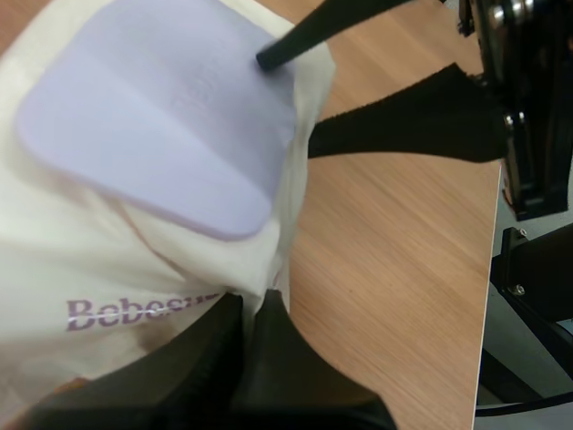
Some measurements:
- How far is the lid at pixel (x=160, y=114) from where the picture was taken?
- 4.2 in
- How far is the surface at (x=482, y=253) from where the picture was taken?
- 11.3 in
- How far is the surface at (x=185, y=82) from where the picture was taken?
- 4.5 in
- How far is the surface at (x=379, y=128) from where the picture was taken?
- 5.1 in
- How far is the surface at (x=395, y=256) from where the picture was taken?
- 9.4 in
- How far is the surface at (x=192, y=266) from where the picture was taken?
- 4.1 in
